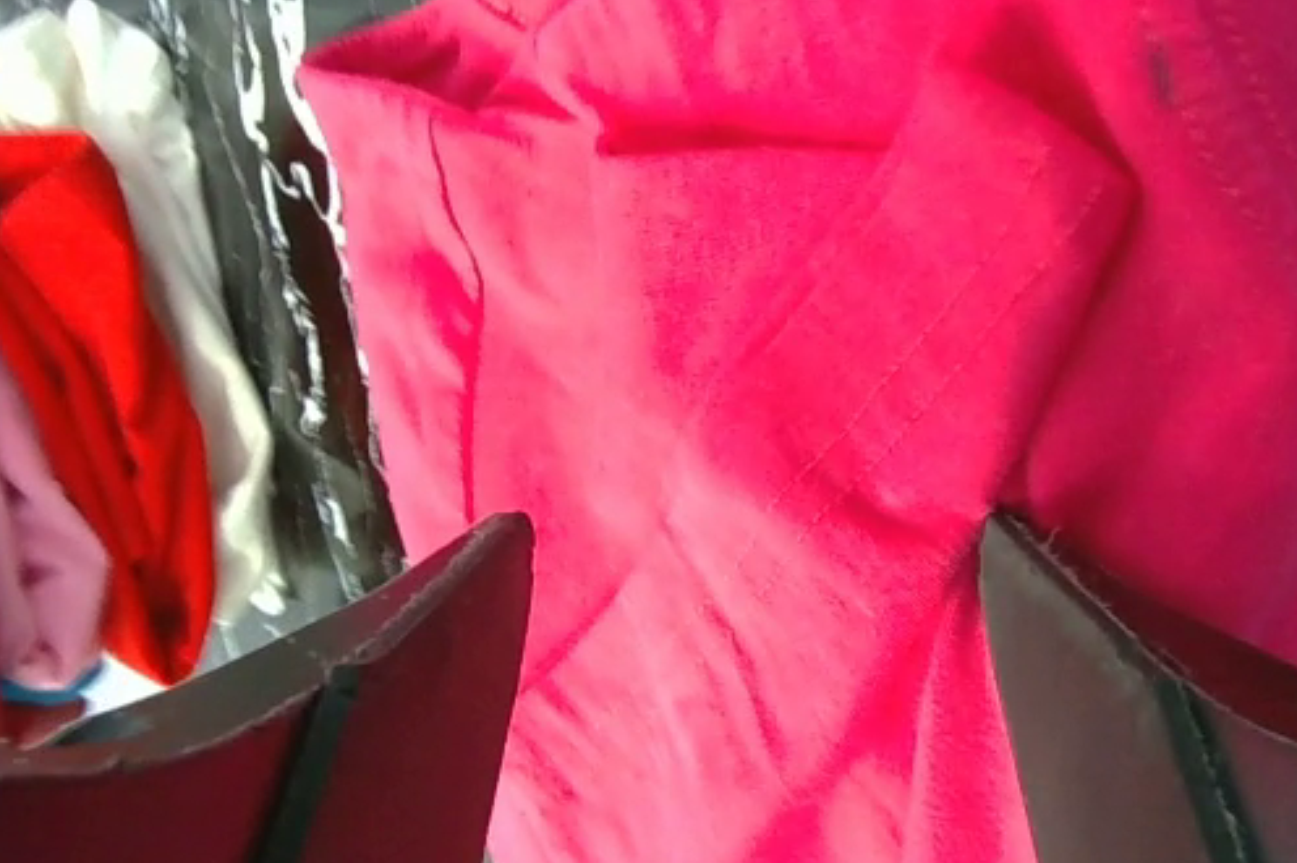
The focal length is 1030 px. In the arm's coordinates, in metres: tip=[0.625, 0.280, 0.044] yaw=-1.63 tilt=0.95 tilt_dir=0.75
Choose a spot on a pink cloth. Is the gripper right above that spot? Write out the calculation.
Pink cloth: at (869, 215)
Where the gripper would land: (754, 531)
Gap right in the image ≈ 0.016 m
Gap up in the image ≈ 0.046 m
Image right, in the arm's axes = (cos(yaw), sin(yaw)) = (cos(-1.63), sin(-1.63)) = (-0.059, -0.998)
Image up, in the arm's axes = (-sin(yaw), cos(yaw)) = (0.998, -0.059)
Move = gap right × image right + gap up × image up = 0.016 × (-0.059, -0.998) + 0.046 × (0.998, -0.059) = (0.045, -0.019) m
New position = tip + move = (0.625, 0.280) + (0.045, -0.019) = (0.670, 0.261) m
Distance to move = √(0.045² + (-0.019)²) = 0.049 m
Lined up (within 0.02 m)? 0.049 ≥ 0.02, so no
